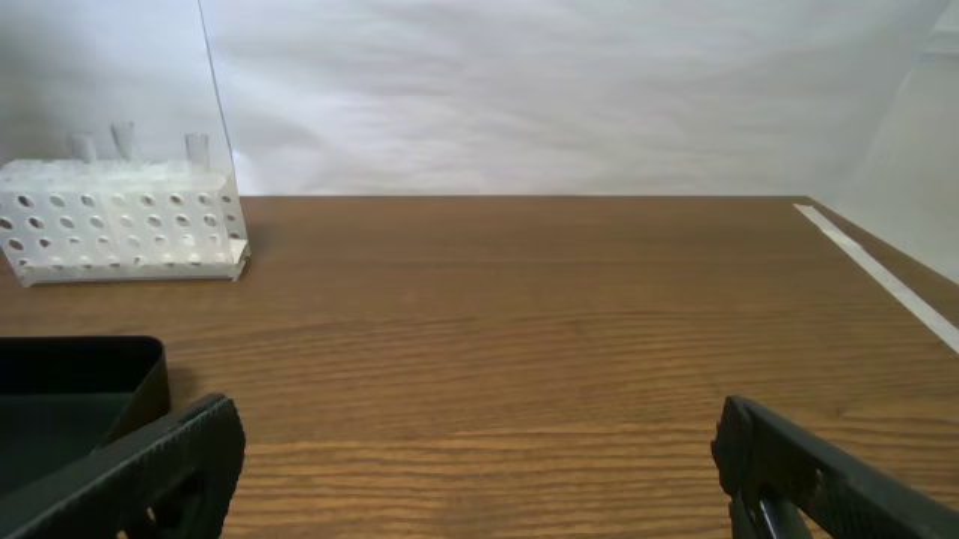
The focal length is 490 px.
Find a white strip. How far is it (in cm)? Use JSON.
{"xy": [893, 285], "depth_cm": 50.3}
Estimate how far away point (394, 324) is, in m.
0.405
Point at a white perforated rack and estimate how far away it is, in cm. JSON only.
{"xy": [105, 219], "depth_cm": 40.6}
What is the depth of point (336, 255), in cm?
49.4
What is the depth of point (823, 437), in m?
0.325
